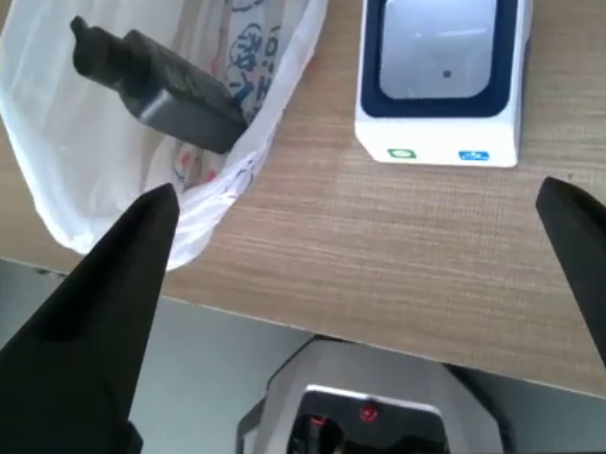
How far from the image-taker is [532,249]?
28.6 centimetres

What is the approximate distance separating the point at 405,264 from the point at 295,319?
9.5cm

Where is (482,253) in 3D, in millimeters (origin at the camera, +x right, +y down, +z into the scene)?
(118, 17, 298)

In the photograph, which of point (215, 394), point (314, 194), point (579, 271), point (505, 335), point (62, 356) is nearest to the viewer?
point (62, 356)

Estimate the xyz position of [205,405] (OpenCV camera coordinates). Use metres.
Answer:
(-0.266, 0.491, 1.279)

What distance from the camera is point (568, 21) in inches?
11.46

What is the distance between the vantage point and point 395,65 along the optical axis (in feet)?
0.90

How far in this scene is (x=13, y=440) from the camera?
62 millimetres

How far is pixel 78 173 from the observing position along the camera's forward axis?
0.38m

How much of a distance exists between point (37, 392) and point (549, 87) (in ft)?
1.05

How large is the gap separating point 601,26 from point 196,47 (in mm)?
320

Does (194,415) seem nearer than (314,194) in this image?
No

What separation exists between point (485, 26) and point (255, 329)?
108.3 cm

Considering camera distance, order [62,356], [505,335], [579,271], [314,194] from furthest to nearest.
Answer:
[314,194]
[505,335]
[579,271]
[62,356]

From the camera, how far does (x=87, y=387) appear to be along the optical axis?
71mm

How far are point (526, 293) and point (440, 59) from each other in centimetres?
15.3

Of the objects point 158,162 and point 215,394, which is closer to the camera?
point 158,162

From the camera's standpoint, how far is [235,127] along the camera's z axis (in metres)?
0.37

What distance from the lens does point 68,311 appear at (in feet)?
0.26

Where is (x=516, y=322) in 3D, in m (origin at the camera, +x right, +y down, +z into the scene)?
(0.135, 0.060, 0.285)

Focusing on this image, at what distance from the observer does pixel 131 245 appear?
0.313 ft

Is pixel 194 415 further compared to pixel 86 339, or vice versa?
pixel 194 415

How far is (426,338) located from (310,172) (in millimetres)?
151
